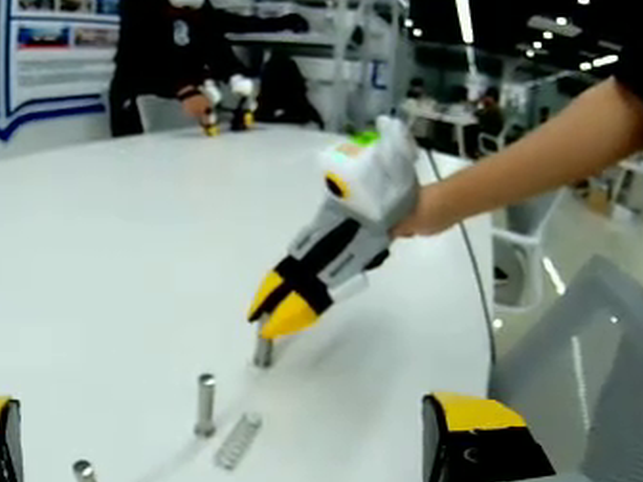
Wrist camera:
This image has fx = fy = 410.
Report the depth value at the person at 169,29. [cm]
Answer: 135.3
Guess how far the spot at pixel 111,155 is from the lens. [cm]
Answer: 100.8
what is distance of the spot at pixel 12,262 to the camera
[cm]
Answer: 42.4
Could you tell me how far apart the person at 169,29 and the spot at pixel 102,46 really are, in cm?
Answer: 123.6
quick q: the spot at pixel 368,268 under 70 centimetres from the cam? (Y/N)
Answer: Y
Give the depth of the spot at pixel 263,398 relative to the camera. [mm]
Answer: 326
